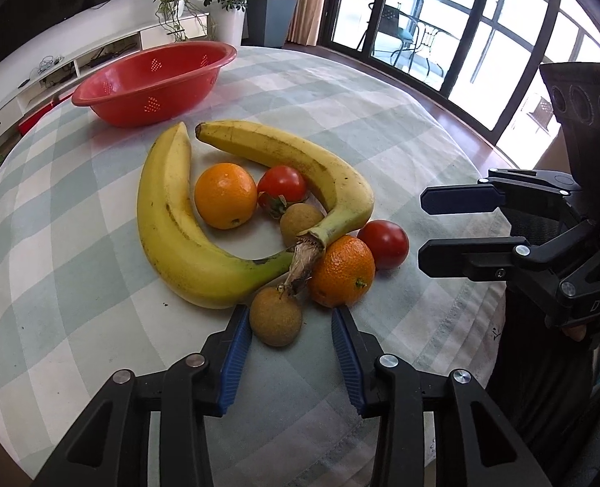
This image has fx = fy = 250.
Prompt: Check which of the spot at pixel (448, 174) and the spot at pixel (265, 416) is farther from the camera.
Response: The spot at pixel (448, 174) is further away.

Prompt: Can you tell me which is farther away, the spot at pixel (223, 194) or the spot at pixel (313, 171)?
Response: The spot at pixel (313, 171) is further.

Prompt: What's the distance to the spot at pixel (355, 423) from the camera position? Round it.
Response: That's 10 centimeters.

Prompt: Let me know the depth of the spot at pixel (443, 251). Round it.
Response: Depth: 10 centimeters.

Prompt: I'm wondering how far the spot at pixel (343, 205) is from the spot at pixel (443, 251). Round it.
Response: Roughly 6 centimeters.

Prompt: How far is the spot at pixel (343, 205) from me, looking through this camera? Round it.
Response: Approximately 13 centimeters.

